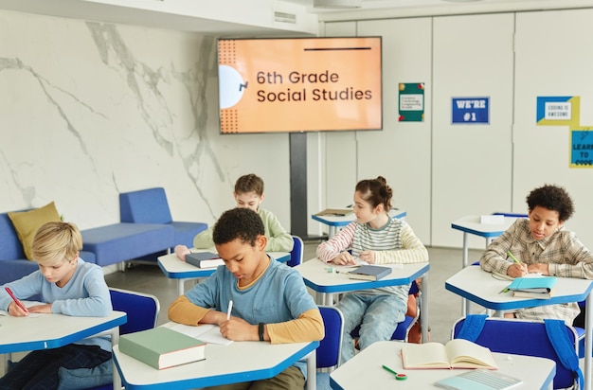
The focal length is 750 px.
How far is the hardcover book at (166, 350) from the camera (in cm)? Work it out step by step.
Endpoints: (118, 343), (204, 359)
Physical size ≈ 30.8 cm
Size in pixels = √((204 - 118)² + (359 - 343)²) = 87 px
Depth = focal length · physical size / size in pixels = 750 · 30.8 / 87 = 265.5 cm
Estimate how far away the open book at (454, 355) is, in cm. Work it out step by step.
Endpoints: (400, 354), (492, 354)
Physical size ≈ 31.0 cm
Size in pixels = 492 - 400 = 92 px
Depth = focal length · physical size / size in pixels = 750 · 31.0 / 92 = 252.7 cm
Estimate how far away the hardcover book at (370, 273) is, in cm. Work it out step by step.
Endpoints: (349, 271), (390, 273)
Physical size ≈ 21.9 cm
Size in pixels = √((390 - 349)² + (273 - 271)²) = 41 px
Depth = focal length · physical size / size in pixels = 750 · 21.9 / 41 = 400.6 cm
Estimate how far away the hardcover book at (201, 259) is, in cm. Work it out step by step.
Endpoints: (185, 261), (221, 259)
Physical size ≈ 21.7 cm
Size in pixels = √((221 - 185)² + (261 - 259)²) = 36 px
Depth = focal length · physical size / size in pixels = 750 · 21.7 / 36 = 452.1 cm
